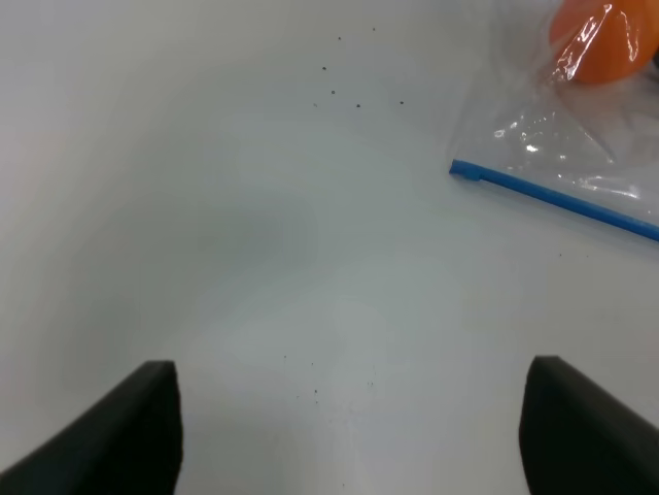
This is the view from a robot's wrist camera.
Question: In which direction and by how much should the end effector translate sideways to align with the orange at <608, 42>? Reply in plain English.
Answer: My estimate is 20.5 cm to the right.

Question: How far must the fingertips go to be at the bag at <560, 143>? Reply in plain English.
Answer: Roughly 39.7 cm.

Question: remaining end effector advance to the orange at <608, 42>? Reply in plain English.
Answer: About 39.6 cm.

Question: Tell me whether the orange at <608, 42> is above or below the gripper axis in the wrist view, and how far. Reply in plain English.
Answer: Move 3.4 cm up.

